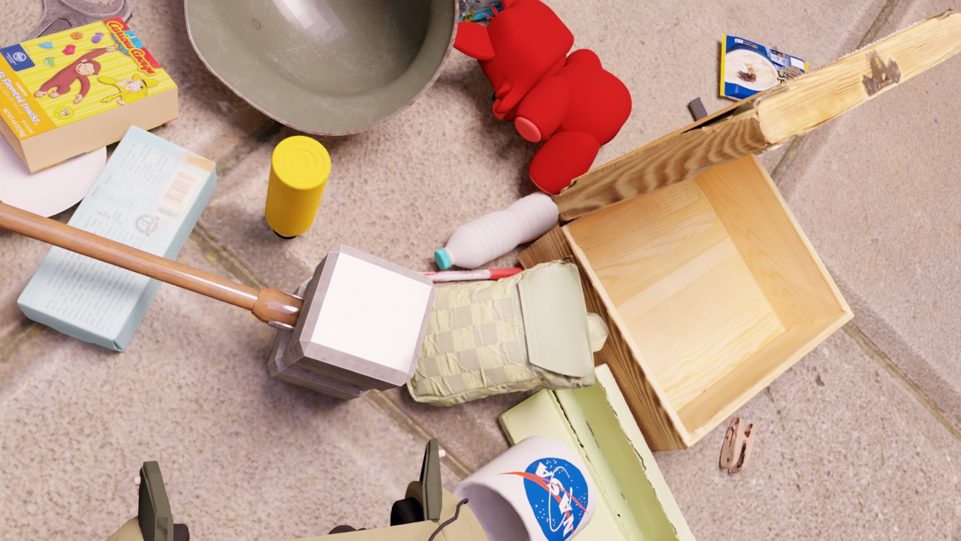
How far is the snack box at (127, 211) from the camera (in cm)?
56.6
